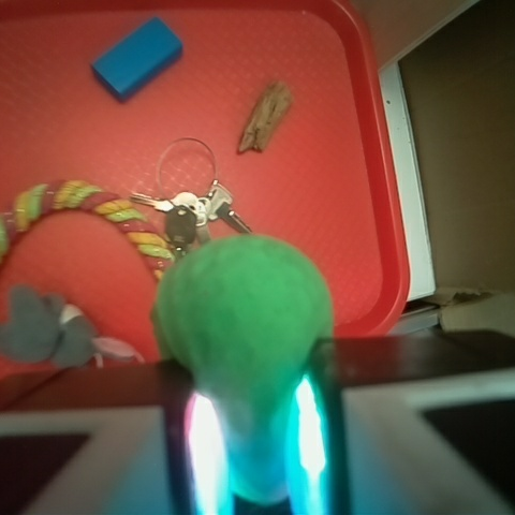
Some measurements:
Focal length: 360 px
Q: Please say whether the blue block near column 146, row 53 is narrow enough for gripper fingers that open to 2 cm. True or false?
A: False.
Q: When the blue block near column 146, row 53 is moved to the red tray near column 21, row 118, does it go right or left in the photo?
A: left
